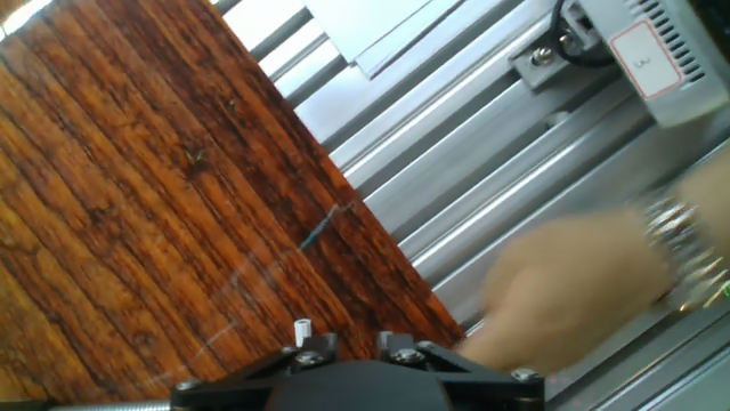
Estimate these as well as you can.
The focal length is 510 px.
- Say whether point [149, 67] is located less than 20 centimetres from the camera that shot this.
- no
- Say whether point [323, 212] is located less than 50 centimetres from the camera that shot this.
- yes
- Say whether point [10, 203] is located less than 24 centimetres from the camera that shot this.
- no
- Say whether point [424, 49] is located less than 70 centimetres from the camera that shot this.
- yes
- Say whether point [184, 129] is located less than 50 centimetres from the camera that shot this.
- yes
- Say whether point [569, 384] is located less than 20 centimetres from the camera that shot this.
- no
